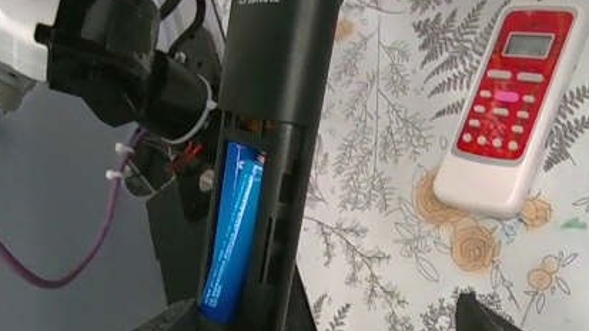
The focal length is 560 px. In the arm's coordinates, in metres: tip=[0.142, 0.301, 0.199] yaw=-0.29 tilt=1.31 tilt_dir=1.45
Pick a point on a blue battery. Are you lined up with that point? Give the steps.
Blue battery: at (233, 227)
Spot straight below the gripper: (327, 312)
Gap right in the picture ≈ -0.011 m
Gap up in the picture ≈ 0.016 m
Picture right, in the arm's axes = (cos(yaw), sin(yaw)) = (cos(-0.29), sin(-0.29)) = (0.958, -0.286)
Picture up, in the arm's axes = (-sin(yaw), cos(yaw)) = (0.286, 0.958)
Move = gap right × picture right + gap up × picture up = -0.011 × (0.958, -0.286) + 0.016 × (0.286, 0.958) = (-0.006, 0.018) m
New position = tip + move = (0.142, 0.301) + (-0.006, 0.018) = (0.136, 0.319) m
Distance to move = √((-0.006)² + 0.018²) = 0.019 m
Lined up (within 0.02 m)? 0.019 < 0.02, so yes
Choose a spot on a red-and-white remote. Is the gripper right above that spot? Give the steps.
Red-and-white remote: at (511, 106)
Spot straight below the gripper: (327, 312)
Gap right in the picture ≈ 0.023 m
Gap up in the picture ≈ 0.155 m
Picture right, in the arm's axes = (cos(yaw), sin(yaw)) = (cos(-0.29), sin(-0.29)) = (0.958, -0.286)
Picture up, in the arm's axes = (-sin(yaw), cos(yaw)) = (0.286, 0.958)
Move = gap right × picture right + gap up × picture up = 0.023 × (0.958, -0.286) + 0.155 × (0.286, 0.958) = (0.066, 0.142) m
New position = tip + move = (0.142, 0.301) + (0.066, 0.142) = (0.208, 0.443) m
Distance to move = √(0.066² + 0.142²) = 0.157 m
Lined up (within 0.02 m)? 0.157 ≥ 0.02, so no
